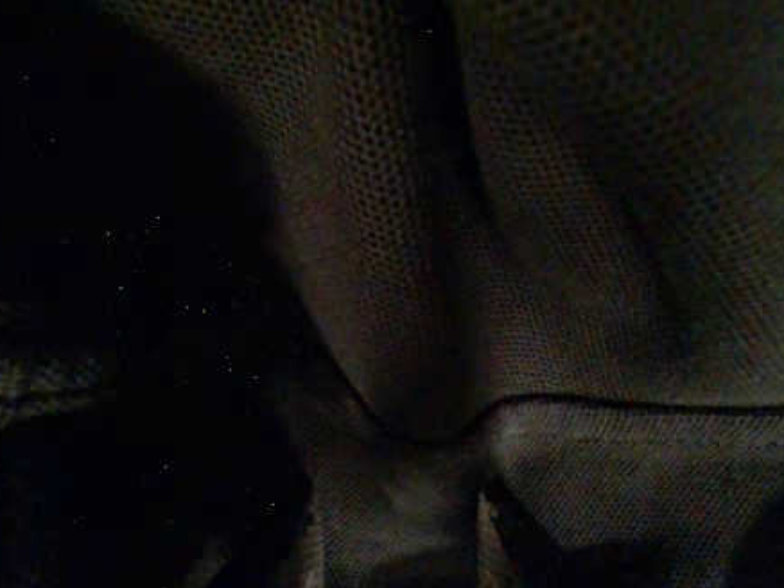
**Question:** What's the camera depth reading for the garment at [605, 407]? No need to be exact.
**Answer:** Looking through the camera, the garment is about 9 cm away.

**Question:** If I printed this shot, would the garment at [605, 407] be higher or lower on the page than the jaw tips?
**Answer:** In the shot, the garment at [605, 407] appears higher than the jaw tips.

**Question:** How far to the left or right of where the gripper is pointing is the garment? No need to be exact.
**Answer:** The left/right gap between the gripper fingers and the garment measures 3 cm right.

